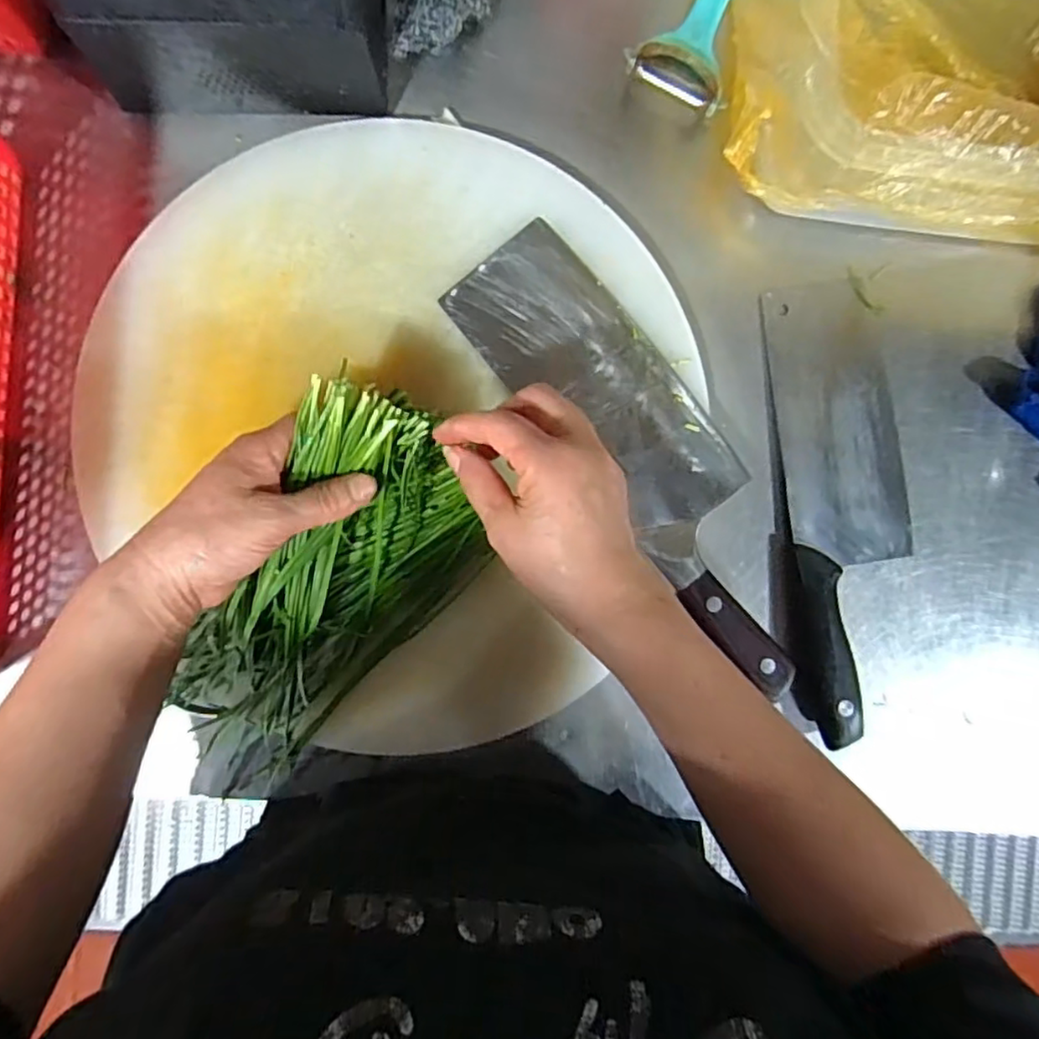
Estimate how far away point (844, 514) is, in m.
0.40
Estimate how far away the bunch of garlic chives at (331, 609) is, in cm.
36.8
